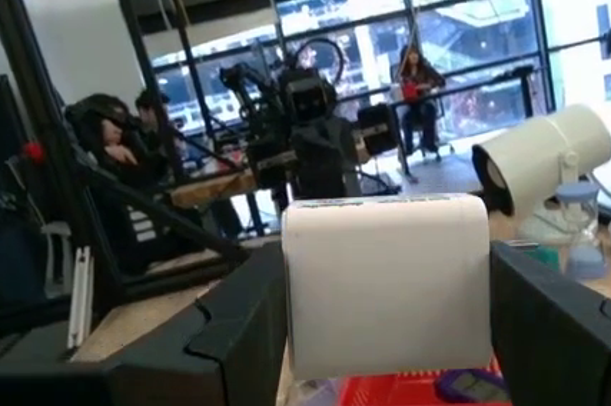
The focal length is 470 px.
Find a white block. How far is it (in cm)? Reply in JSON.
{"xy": [385, 253], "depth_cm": 9.9}
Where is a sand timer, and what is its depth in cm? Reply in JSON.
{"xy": [575, 193], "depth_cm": 48.6}
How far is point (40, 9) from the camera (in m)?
3.327
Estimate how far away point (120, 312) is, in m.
0.715
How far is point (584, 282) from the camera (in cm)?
49.8
